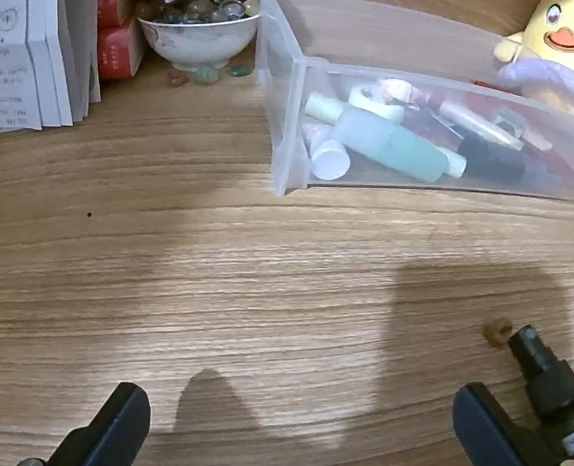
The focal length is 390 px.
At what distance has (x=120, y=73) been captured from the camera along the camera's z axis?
0.271 m

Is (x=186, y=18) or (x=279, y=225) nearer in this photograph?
(x=279, y=225)

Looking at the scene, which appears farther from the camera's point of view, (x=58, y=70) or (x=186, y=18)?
(x=186, y=18)

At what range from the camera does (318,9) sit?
0.910 ft

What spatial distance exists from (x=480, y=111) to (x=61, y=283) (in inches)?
8.92

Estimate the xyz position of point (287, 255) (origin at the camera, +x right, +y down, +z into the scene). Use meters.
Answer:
(0.000, 0.010, 0.184)

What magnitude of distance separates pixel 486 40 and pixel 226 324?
1.122 ft

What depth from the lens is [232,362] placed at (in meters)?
0.143

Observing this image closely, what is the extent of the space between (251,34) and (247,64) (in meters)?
0.030

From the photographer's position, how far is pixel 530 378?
0.427 feet

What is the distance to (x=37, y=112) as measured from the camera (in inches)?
8.86

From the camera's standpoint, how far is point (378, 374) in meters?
0.145

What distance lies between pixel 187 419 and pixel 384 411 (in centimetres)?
7.4

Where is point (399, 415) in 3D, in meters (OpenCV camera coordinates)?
(0.043, 0.069, 0.134)

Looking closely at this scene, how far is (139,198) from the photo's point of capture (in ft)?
0.656

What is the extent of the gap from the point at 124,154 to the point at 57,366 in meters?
0.139

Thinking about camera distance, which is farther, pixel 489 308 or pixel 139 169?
pixel 139 169

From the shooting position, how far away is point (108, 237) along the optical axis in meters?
0.180

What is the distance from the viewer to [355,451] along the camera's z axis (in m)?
0.123

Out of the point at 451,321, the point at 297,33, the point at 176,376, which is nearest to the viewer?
the point at 176,376

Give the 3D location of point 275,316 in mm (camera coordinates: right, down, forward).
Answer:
(-5, 34, 160)

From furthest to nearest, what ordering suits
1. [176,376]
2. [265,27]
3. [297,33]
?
1. [297,33]
2. [265,27]
3. [176,376]

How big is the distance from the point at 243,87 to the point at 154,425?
0.840ft
